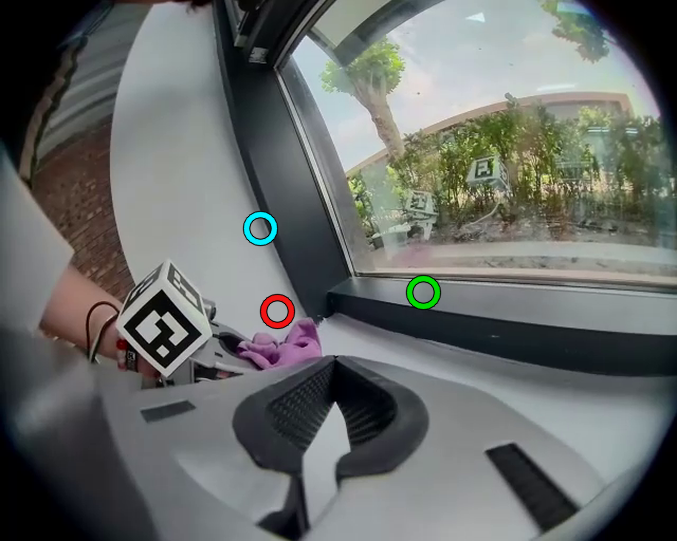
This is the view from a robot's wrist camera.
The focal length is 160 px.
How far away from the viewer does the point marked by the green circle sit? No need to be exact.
Somewhere near 201mm.
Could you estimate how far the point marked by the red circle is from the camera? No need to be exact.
About 302mm.
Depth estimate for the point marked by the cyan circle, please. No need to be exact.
Depth: 273mm.
